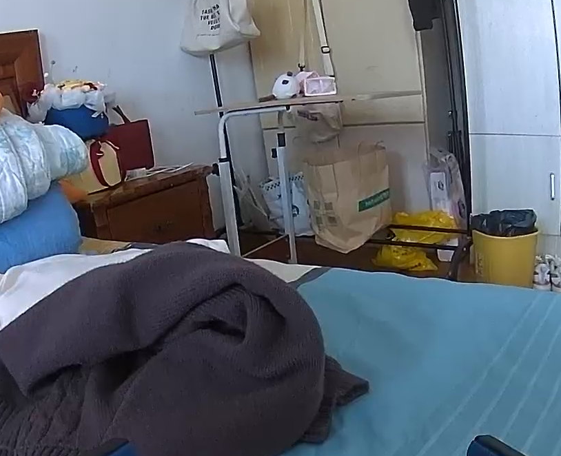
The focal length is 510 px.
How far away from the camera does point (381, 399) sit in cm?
42.2

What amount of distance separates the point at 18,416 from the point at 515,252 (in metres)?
1.424

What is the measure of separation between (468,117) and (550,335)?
1.432 meters

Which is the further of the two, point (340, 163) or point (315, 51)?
point (315, 51)

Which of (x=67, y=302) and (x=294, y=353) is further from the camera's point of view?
(x=67, y=302)

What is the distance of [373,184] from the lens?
5.794 ft

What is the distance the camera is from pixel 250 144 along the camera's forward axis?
2131 mm

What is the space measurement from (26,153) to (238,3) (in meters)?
1.316

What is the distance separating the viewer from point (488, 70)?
168.2 centimetres

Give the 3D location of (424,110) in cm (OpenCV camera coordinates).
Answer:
(54.0, -46.3, 190.0)

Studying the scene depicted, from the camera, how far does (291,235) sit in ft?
6.165

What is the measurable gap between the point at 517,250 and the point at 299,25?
4.225ft

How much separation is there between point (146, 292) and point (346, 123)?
5.879 ft

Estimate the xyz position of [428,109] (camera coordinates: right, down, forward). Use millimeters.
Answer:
(555, -468, 1905)

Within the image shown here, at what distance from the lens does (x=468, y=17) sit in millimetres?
1650

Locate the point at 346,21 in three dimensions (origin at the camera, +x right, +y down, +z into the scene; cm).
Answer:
(25.7, -85.3, 199.2)

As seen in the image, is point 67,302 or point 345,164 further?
point 345,164

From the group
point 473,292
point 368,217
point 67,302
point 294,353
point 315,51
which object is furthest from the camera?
point 315,51

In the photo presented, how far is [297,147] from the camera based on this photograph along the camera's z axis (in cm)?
196.4

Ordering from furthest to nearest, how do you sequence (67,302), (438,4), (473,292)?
(438,4) → (473,292) → (67,302)

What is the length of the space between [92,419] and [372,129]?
6.058 feet

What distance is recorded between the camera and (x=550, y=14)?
1540mm

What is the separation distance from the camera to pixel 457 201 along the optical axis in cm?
187.8
